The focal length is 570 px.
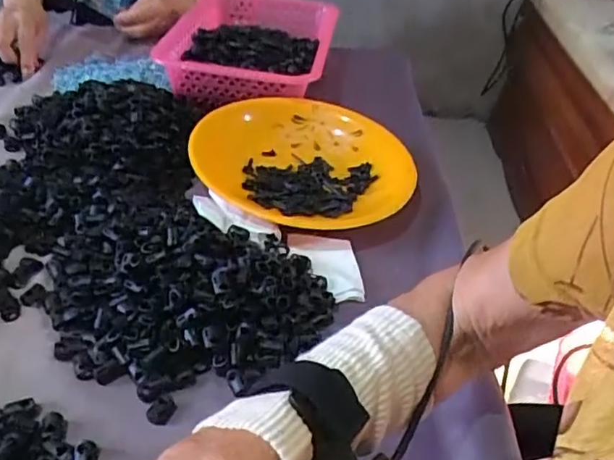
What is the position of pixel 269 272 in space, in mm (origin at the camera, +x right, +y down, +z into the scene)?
(-32, 36, 491)

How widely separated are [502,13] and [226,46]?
1.097m

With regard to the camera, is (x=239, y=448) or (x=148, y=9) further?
(x=148, y=9)

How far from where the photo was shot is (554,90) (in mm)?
1456

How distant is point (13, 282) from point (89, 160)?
0.167 metres

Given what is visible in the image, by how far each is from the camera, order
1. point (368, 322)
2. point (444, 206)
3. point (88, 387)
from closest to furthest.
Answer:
point (368, 322)
point (88, 387)
point (444, 206)

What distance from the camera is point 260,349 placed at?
445 mm

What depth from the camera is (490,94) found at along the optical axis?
70.26 inches

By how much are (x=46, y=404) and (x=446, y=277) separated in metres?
0.294

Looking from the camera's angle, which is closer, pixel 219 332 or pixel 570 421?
pixel 570 421

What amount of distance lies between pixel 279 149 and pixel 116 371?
348 mm

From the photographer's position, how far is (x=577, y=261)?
268 millimetres

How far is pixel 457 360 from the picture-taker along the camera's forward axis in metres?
0.344

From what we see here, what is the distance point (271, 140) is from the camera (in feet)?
2.307

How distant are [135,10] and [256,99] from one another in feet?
1.103

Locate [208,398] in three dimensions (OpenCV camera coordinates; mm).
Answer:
(-74, 126, 423)

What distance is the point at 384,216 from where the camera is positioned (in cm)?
57.1

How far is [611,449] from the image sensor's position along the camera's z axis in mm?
259

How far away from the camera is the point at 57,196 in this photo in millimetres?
546

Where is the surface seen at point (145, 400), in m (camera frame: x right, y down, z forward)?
(-0.119, 0.125, 0.413)

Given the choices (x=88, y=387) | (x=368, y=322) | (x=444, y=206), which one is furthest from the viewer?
(x=444, y=206)

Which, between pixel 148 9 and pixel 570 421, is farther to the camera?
pixel 148 9

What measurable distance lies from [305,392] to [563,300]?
0.443 ft
